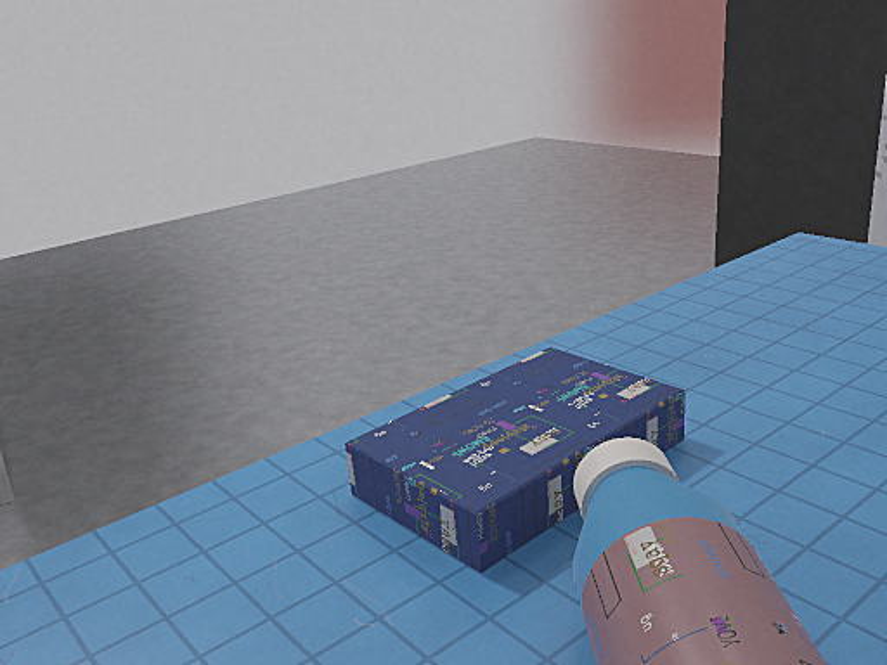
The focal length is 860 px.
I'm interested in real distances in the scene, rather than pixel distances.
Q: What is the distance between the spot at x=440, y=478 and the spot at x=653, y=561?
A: 0.093 m
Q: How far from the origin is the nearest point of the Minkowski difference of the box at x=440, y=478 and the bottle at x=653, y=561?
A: 0.012 m
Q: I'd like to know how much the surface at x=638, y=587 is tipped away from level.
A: 37°
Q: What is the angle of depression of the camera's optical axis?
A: 22°
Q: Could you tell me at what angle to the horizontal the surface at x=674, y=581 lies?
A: 17°
